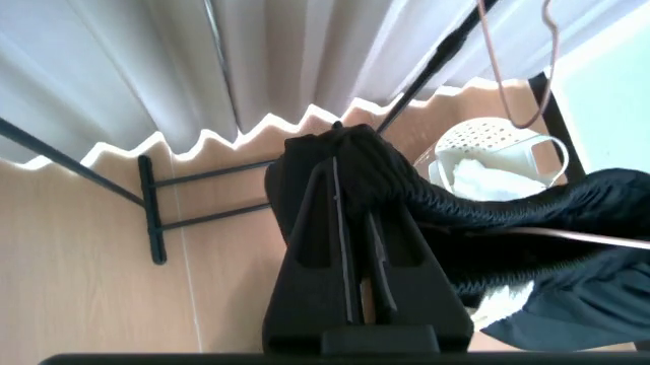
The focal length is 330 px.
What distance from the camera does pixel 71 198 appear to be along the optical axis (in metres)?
1.223

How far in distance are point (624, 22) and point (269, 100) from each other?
1.349m

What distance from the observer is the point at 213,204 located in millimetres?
1285

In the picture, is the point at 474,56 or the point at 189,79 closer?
the point at 189,79

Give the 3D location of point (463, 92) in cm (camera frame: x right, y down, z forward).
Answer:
(67.9, -42.9, 158.4)

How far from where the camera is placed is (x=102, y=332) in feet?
3.684

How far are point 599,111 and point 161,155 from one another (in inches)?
70.39

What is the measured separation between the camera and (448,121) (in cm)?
152.7

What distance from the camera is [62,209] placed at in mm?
1210

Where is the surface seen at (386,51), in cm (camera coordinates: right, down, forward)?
(20.9, -42.2, 106.6)

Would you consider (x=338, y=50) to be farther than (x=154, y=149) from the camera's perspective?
No

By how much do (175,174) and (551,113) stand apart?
1.716 m

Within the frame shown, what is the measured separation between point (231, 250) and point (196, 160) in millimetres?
382

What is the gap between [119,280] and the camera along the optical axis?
1175mm

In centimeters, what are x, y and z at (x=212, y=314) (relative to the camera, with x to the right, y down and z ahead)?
(-38.8, 47.5, 118.8)

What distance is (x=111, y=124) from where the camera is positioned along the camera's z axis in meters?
1.078

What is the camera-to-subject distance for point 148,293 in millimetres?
1177

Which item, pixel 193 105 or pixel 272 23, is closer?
pixel 272 23

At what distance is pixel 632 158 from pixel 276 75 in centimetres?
139.5

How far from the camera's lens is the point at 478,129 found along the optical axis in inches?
49.25

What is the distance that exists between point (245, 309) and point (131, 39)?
3.032 ft
